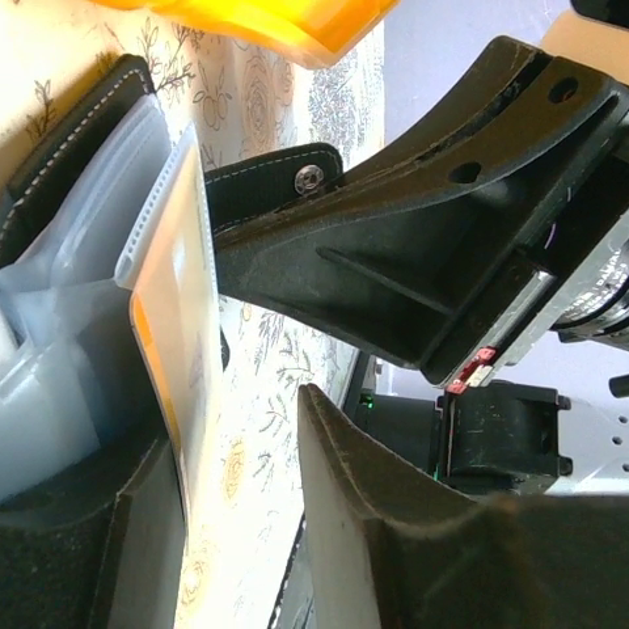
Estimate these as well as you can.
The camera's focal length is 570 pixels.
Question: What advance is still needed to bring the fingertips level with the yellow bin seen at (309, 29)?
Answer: ~8.1 centimetres.

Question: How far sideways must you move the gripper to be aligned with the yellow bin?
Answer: 1.7 centimetres to the right.

